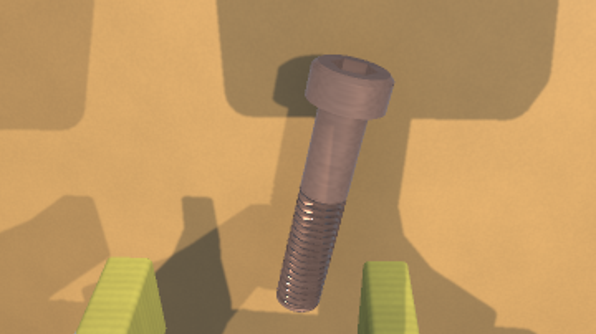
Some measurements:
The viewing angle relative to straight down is 26°.
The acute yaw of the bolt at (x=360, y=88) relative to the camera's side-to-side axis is 79°.
